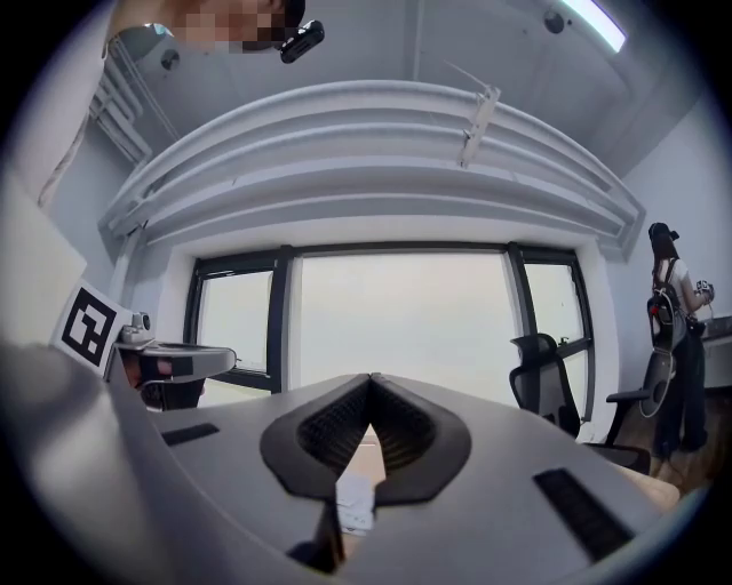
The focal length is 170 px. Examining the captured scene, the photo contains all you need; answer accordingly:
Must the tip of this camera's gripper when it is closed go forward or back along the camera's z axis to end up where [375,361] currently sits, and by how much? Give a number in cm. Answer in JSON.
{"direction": "forward", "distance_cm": 90.6}

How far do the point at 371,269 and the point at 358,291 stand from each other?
17.8 cm

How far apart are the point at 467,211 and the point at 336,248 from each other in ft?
2.756

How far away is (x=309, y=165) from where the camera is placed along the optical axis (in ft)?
2.432

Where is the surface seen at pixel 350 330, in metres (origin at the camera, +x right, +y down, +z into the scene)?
(-0.126, 0.245, 1.059)

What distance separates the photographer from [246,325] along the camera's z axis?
1060 millimetres

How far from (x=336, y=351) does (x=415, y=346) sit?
1.610 feet

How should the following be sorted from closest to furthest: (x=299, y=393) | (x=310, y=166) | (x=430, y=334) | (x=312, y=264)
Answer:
(x=299, y=393) → (x=310, y=166) → (x=430, y=334) → (x=312, y=264)

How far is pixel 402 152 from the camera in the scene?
68.8cm

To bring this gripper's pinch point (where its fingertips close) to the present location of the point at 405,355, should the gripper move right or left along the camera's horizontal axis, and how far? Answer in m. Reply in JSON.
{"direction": "right", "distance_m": 0.221}

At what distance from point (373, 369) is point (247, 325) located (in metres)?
0.918

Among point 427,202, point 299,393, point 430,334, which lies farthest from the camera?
point 430,334

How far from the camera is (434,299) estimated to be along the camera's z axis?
43.25 inches

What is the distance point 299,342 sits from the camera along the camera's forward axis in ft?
3.430

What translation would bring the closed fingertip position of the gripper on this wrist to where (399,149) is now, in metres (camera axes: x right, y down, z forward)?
(0.142, -0.720, 0.562)

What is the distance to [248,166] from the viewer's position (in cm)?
64.7

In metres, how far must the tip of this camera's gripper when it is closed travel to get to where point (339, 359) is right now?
1.000

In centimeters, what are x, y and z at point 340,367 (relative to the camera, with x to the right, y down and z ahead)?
(-18.7, 46.7, 100.6)

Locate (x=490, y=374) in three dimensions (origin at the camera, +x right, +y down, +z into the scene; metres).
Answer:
(0.809, 0.561, 0.972)

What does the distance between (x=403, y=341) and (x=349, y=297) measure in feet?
1.435

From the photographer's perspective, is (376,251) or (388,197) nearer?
(388,197)

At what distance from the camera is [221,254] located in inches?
43.15

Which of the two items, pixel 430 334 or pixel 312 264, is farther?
pixel 312 264

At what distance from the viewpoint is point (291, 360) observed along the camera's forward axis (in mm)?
1010

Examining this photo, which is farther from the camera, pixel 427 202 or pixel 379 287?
pixel 379 287

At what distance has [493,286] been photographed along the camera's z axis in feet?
3.661

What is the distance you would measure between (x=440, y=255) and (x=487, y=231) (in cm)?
35.8
